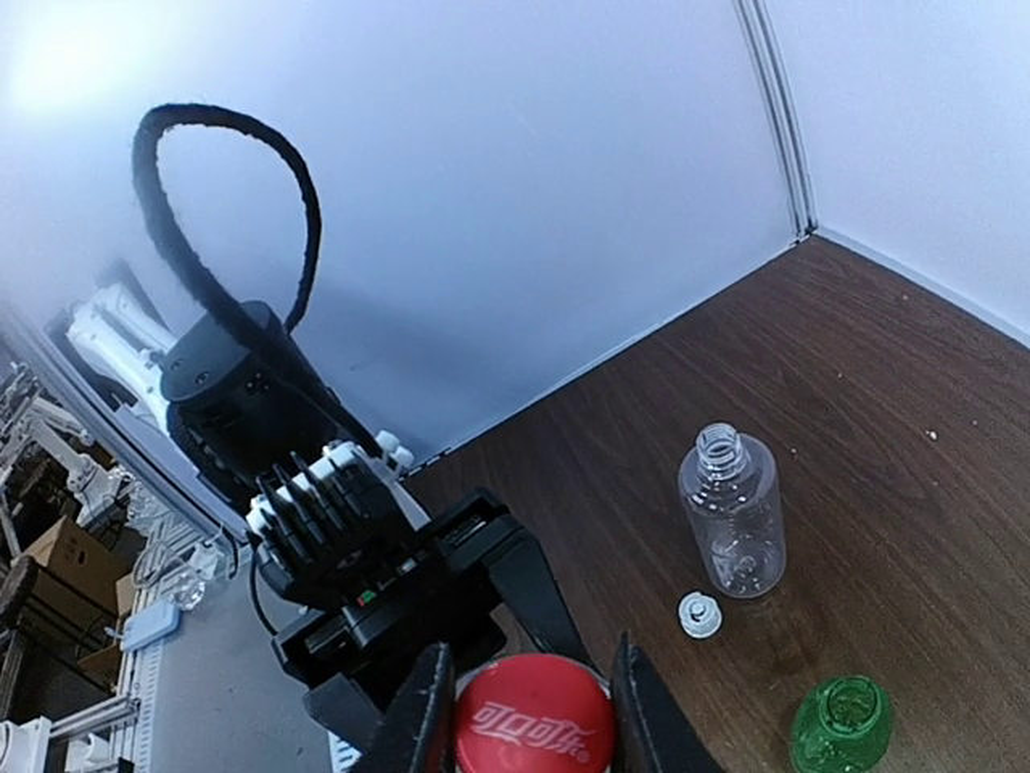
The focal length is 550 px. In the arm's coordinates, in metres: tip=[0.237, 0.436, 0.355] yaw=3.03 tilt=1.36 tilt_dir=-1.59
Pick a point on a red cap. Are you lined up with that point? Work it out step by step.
Red cap: pixel (535, 712)
Going straight down, the gripper lands at: (531, 676)
Error right in the image ≈ 0.005 m
Error up in the image ≈ -0.011 m
Image right, in the arm's axes = (cos(yaw), sin(yaw)) = (cos(3.03), sin(3.03)) = (-0.994, 0.111)
Image up, in the arm's axes = (-sin(yaw), cos(yaw)) = (-0.111, -0.994)
Move = error right × image right + error up × image up = 0.005 × (-0.994, 0.111) + (-0.011) × (-0.111, -0.994) = (-0.004, 0.011) m
New position = tip + move = (0.237, 0.436) + (-0.004, 0.011) = (0.233, 0.447) m
Distance to move = √((-0.004)² + 0.011²) = 0.012 m
Lined up (within 0.02 m)? 0.012 < 0.02, so yes
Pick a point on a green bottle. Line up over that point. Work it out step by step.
Green bottle: pixel (842, 728)
Going straight down, the gripper lands at: (531, 676)
Error right in the image ≈ 0.074 m
Error up in the image ≈ 0.013 m (measured parallel to the ground, though from here the point appears below the landing spot)
Image right, in the arm's axes = (cos(yaw), sin(yaw)) = (cos(3.03), sin(3.03)) = (-0.994, 0.111)
Image up, in the arm's axes = (-sin(yaw), cos(yaw)) = (-0.111, -0.994)
Move = error right × image right + error up × image up = 0.074 × (-0.994, 0.111) + 0.013 × (-0.111, -0.994) = (-0.075, -0.005) m
New position = tip + move = (0.237, 0.436) + (-0.075, -0.005) = (0.162, 0.431) m
Distance to move = √((-0.075)² + (-0.005)²) = 0.075 m
Lined up before moving (within 0.02 m)? 0.075 ≥ 0.02, so no
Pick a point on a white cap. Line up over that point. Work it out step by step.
White cap: pixel (699, 611)
Going straight down, the gripper lands at: (531, 676)
Error right in the image ≈ 0.010 m
Error up in the image ≈ 0.163 m
Image right, in the arm's axes = (cos(yaw), sin(yaw)) = (cos(3.03), sin(3.03)) = (-0.994, 0.111)
Image up, in the arm's axes = (-sin(yaw), cos(yaw)) = (-0.111, -0.994)
Move = error right × image right + error up × image up = 0.010 × (-0.994, 0.111) + 0.163 × (-0.111, -0.994) = (-0.028, -0.161) m
New position = tip + move = (0.237, 0.436) + (-0.028, -0.161) = (0.209, 0.275) m
Distance to move = √((-0.028)² + (-0.161)²) = 0.163 m
Lined up before moving (within 0.02 m)? 0.163 ≥ 0.02, so no
